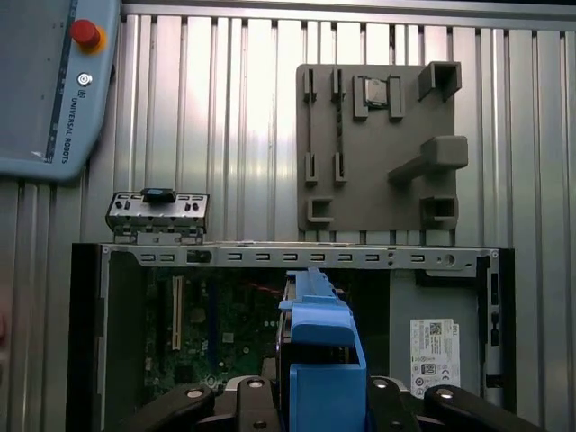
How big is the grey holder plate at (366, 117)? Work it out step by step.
Physical size ≈ 21.4 cm
Edge pixels: (380, 66), (383, 229)
Size in pixels = √((383 - 380)² + (229 - 66)²) = 163 px
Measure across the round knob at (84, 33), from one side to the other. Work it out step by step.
Physical size ≈ 2.9 cm
Edge pixels: (76, 42), (94, 24)
Size in pixels = √((94 - 76)² + (42 - 24)²) = 25 px
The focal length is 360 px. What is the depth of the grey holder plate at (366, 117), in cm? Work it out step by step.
Depth = focal length × physical size / size in pixels = 360 × 21.4 / 163 = 47.3 cm
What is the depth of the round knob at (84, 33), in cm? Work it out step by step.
Depth = focal length × physical size / size in pixels = 360 × 2.9 / 25 = 41.8 cm
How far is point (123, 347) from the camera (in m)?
0.33
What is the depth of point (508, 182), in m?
0.48
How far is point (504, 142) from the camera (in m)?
0.48
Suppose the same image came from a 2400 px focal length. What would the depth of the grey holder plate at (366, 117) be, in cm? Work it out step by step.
Depth = focal length × physical size / size in pixels = 2400 × 21.4 / 163 = 315.1 cm
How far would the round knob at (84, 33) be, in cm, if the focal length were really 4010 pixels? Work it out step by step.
Depth = focal length × physical size / size in pixels = 4010 × 2.9 / 25 = 465.2 cm
